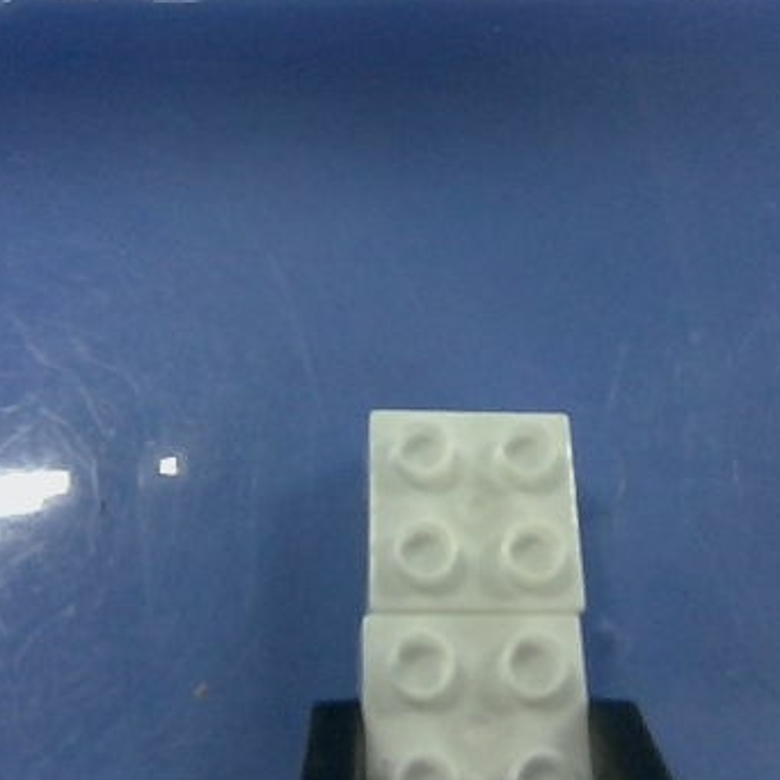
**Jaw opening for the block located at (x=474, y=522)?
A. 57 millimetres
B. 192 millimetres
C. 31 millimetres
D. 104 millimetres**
C. 31 millimetres

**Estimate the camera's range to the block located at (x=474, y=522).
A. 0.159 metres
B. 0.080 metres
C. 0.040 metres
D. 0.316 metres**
A. 0.159 metres

